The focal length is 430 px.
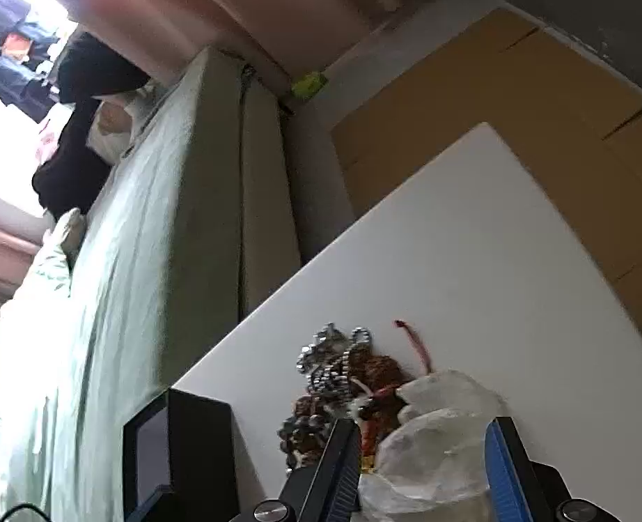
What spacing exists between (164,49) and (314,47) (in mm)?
561

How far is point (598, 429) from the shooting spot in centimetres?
13.6

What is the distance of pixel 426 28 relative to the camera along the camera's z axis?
49.22 inches

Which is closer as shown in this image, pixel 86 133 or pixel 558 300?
pixel 558 300

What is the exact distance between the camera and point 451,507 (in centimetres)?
15.2

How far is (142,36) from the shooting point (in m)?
1.326

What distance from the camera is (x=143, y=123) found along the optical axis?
1482 mm

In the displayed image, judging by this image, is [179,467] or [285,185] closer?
[179,467]

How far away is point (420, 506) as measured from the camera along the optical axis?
15.4 centimetres

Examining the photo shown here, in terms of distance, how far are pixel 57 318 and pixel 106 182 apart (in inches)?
24.70

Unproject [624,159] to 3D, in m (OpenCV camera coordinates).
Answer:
(0.506, -0.197, 0.595)

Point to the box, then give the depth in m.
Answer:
(191,442), 0.288 m

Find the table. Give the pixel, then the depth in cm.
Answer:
(484, 233), 22.1 cm

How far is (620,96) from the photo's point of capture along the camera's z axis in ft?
2.122

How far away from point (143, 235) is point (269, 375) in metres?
0.570

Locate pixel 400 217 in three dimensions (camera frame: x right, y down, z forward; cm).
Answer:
(5.1, -2.9, 27.7)

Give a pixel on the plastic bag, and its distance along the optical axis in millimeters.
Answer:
[435, 470], 168 millimeters

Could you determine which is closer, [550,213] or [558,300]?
[558,300]

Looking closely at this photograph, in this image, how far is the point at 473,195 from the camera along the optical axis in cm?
23.9
